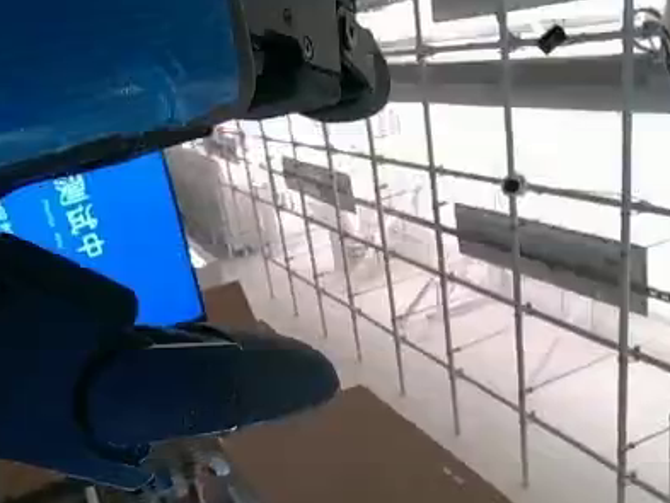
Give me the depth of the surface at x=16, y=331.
approx. 81 millimeters
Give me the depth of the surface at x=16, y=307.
approx. 81 millimeters
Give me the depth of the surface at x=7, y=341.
approx. 80 millimeters
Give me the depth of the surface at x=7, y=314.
approx. 81 millimeters
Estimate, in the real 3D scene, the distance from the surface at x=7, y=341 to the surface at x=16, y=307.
approx. 4 millimeters
